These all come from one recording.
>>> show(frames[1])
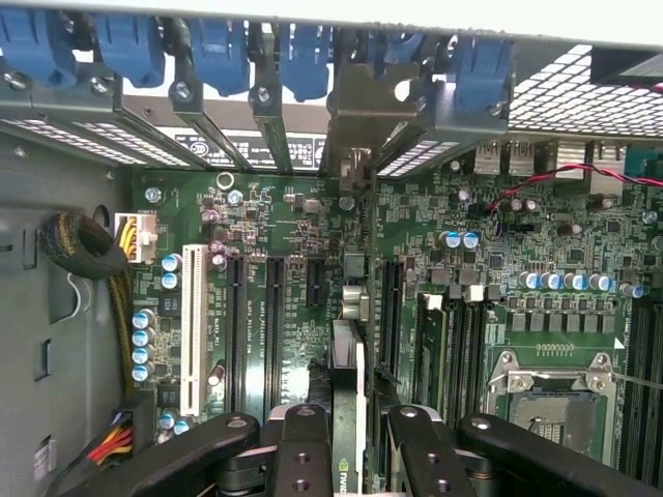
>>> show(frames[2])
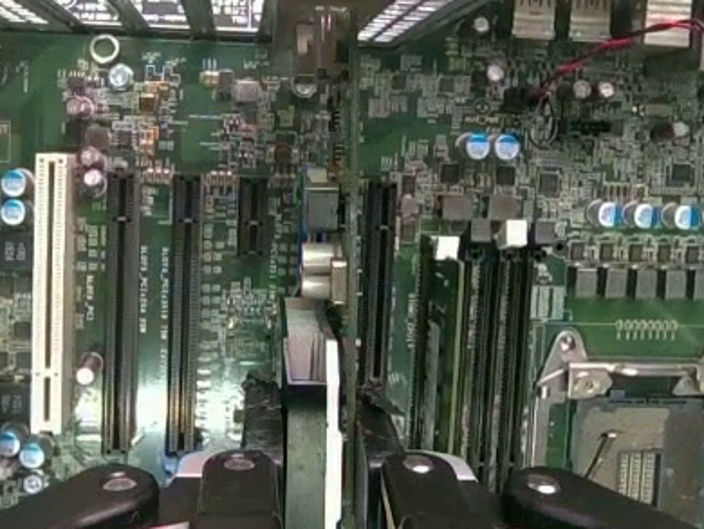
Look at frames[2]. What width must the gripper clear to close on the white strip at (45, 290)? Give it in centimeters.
1.3
